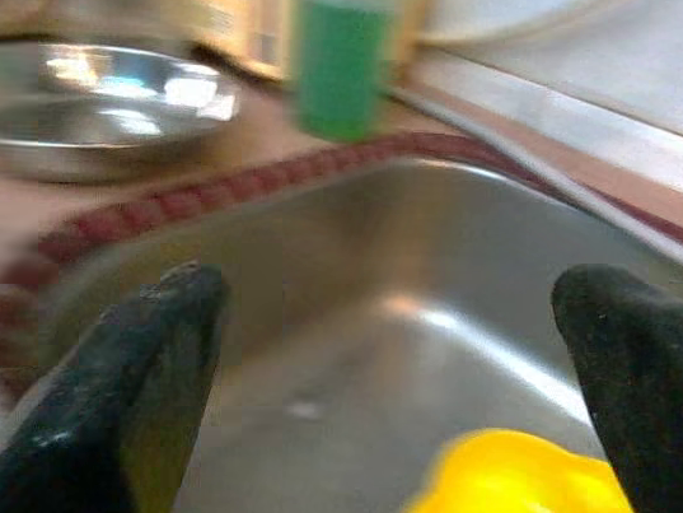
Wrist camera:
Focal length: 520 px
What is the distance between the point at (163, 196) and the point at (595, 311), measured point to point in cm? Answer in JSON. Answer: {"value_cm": 22}
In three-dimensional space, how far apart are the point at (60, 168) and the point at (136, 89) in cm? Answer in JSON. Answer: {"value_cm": 12}
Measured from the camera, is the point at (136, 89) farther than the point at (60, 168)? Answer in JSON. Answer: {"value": true}
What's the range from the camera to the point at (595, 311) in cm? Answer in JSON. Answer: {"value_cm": 8}
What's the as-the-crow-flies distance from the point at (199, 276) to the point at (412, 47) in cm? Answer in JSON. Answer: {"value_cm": 44}
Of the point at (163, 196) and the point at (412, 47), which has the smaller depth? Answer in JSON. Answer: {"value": "point at (163, 196)"}
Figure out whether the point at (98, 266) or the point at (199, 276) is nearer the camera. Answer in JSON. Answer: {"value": "point at (199, 276)"}
